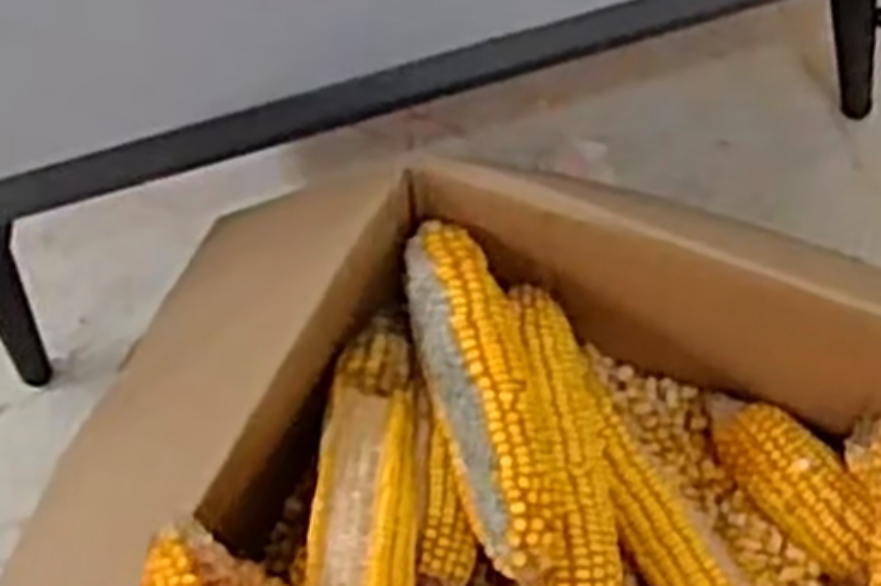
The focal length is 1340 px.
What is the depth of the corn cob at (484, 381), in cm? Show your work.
Endpoints: (433, 220), (528, 585)
Real size ≈ 18.3 cm
Size in pixels = √((528 - 433)² + (585 - 220)²) = 377 px
Distance = focal length × real size / size in pixels = 1340 × 18.3 / 377 = 65.0 cm
